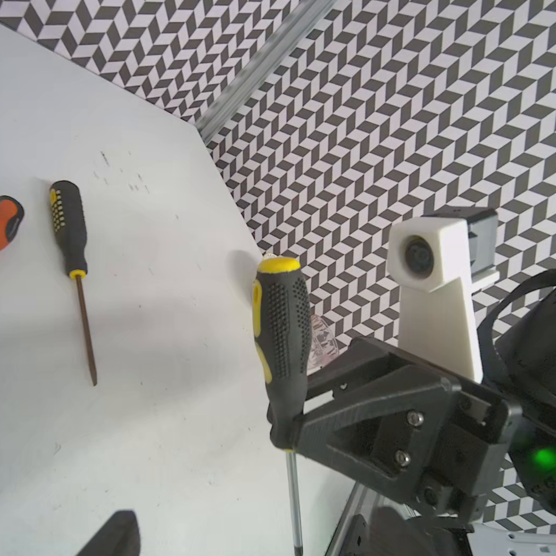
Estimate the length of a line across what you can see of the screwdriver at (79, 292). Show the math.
Real size ≈ 19.0 cm
Edge pixels: (62, 180), (94, 385)
Apparent size = √((94 - 62)² + (385 - 180)²) = 207 px
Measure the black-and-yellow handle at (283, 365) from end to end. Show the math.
Real size ≈ 8.7 cm
Edge pixels: (277, 257), (289, 449)
Apparent size = √((289 - 277)² + (449 - 257)²) = 192 px
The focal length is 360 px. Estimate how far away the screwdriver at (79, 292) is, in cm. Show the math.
Depth = focal length · real size / apparent size = 360 · 19.0 / 207 = 33.0 cm
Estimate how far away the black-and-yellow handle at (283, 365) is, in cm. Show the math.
Depth = focal length · real size / apparent size = 360 · 8.7 / 192 = 16.3 cm
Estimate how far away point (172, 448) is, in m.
0.338
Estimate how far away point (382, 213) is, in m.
0.661
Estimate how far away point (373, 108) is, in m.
0.644
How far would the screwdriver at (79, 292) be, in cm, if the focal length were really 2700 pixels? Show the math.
Depth = focal length · real size / apparent size = 2700 · 19.0 / 207 = 247.8 cm
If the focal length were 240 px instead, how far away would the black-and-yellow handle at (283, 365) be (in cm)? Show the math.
Depth = focal length · real size / apparent size = 240 · 8.7 / 192 = 10.9 cm
